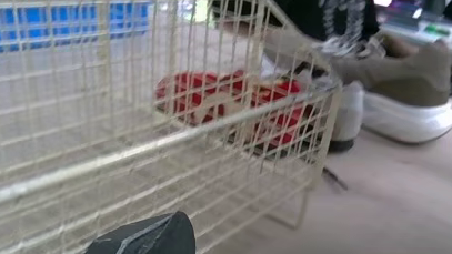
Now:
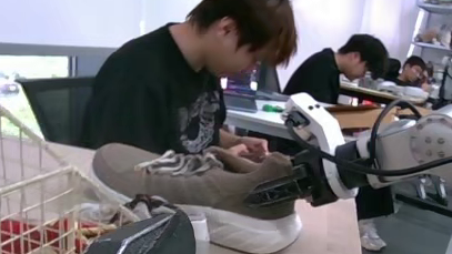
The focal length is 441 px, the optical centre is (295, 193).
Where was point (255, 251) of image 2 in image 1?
[403, 138]
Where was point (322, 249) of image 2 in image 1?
out of view
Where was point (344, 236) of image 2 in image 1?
out of view
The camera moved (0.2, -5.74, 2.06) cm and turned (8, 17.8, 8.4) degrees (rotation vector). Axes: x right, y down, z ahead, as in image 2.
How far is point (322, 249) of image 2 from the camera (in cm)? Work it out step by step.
Same point in image 1: out of view, so can't triangulate
Depth by eye ≈ 51.7 cm
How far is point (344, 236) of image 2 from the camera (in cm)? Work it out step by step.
Same point in image 1: out of view, so can't triangulate
Depth by eye ≈ 55.9 cm
